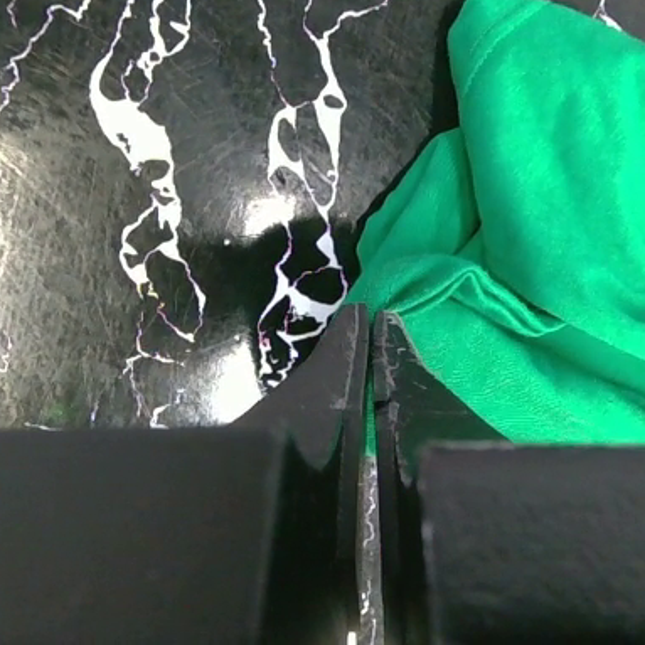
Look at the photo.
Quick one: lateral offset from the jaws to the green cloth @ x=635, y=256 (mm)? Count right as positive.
82
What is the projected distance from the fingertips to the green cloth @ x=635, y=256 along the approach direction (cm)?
5.1
